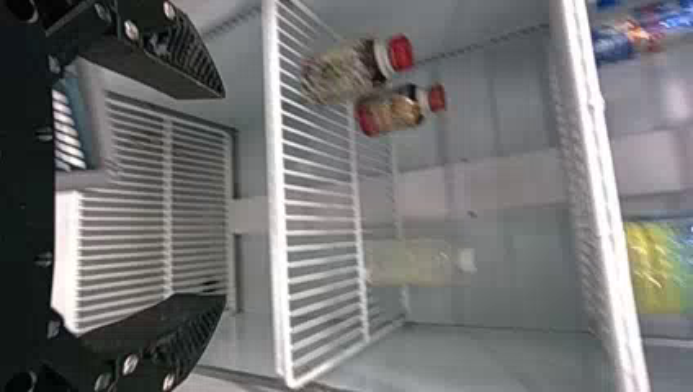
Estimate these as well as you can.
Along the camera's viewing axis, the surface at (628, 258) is 252 millimetres out.
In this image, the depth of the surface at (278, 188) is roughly 372 millimetres.
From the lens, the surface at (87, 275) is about 640 millimetres away.
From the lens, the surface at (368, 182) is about 685 millimetres away.
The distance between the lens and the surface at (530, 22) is 544 millimetres.
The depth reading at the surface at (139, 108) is 744 millimetres.
